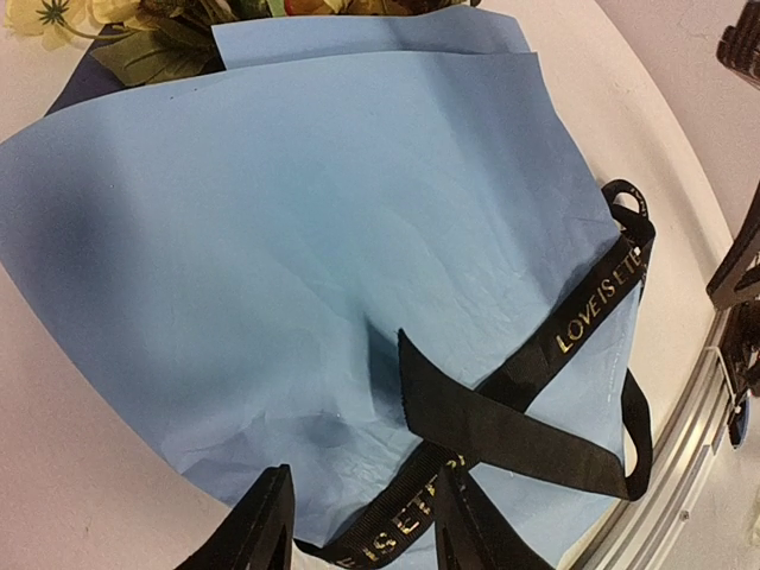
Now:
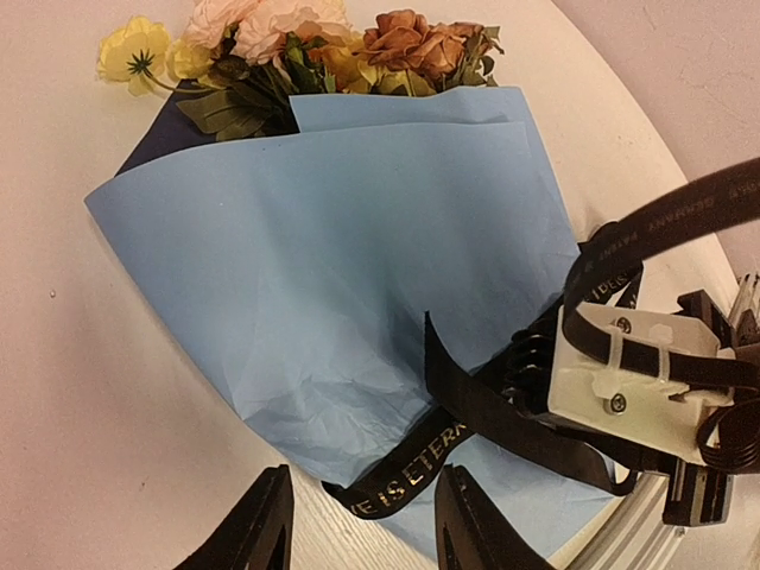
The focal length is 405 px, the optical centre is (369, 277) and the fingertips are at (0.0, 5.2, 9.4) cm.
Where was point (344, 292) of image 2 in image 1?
[302, 295]
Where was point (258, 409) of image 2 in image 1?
[198, 459]
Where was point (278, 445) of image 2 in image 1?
[229, 501]
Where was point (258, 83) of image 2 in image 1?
[194, 20]
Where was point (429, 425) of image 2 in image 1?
[426, 458]
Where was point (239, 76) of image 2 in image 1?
[170, 13]
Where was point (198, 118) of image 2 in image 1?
[118, 67]
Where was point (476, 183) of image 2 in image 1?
[475, 134]
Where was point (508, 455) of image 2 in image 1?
[522, 479]
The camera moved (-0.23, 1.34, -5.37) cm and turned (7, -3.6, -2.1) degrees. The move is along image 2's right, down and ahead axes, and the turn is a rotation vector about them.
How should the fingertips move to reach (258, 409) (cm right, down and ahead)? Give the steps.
Match in image 1: (198, 459)
Lens distortion: too large to triangulate
Depth ≈ 16.0 cm
Right of the camera ≈ -4.7 cm
Down from the camera ≈ 5.5 cm
Offset = (right, down, depth) − fingertips = (-4.7, 5.5, 16.0) − (0.0, 5.2, 9.4) = (-4.7, 0.3, 6.6) cm
If I closed now, would that point be between the fingertips? no
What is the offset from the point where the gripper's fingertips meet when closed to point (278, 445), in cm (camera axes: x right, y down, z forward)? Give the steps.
Match in image 1: (229, 501)
Lens distortion: too large to triangulate
Depth ≈ 15.9 cm
Right of the camera ≈ -3.9 cm
Down from the camera ≈ 7.1 cm
Offset = (right, down, depth) − fingertips = (-3.9, 7.1, 15.9) − (0.0, 5.2, 9.4) = (-3.9, 1.9, 6.5) cm
If I closed now, would that point be between the fingertips? no
